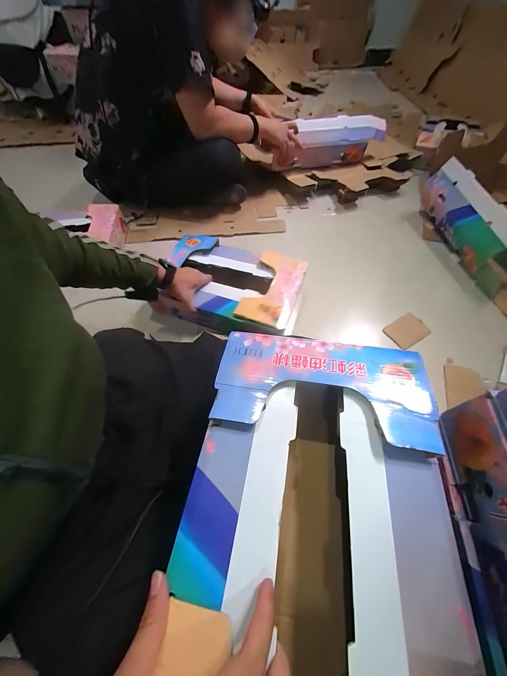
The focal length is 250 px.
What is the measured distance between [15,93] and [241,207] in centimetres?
149.4

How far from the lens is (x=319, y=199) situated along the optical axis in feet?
3.322

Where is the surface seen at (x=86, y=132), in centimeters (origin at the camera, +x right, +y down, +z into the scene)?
(-54.9, -67.8, 81.0)

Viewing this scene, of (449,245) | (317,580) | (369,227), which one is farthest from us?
(369,227)

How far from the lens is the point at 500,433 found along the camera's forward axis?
268mm

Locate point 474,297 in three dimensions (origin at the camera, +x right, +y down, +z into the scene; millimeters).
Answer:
(677, -126, 753)

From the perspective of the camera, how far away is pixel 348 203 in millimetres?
998

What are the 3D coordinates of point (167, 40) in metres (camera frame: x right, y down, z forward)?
(-0.218, -0.755, 0.623)

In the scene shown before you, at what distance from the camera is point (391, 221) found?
95.4cm

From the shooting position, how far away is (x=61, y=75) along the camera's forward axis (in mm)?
1024

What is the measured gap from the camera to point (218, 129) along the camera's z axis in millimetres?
775

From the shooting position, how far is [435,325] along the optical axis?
793 mm

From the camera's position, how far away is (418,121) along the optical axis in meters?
1.354

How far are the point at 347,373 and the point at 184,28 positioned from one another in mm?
879

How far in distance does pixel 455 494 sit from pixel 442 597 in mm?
168

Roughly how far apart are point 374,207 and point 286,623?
1.210 meters

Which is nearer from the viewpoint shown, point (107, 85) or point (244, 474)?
point (244, 474)

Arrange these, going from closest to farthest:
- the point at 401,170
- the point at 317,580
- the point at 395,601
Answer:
the point at 395,601
the point at 317,580
the point at 401,170

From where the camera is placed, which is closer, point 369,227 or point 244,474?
point 244,474

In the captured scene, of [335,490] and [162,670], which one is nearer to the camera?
[162,670]

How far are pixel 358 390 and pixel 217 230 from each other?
33.27 inches

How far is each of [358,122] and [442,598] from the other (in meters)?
1.287

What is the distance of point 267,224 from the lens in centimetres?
94.1
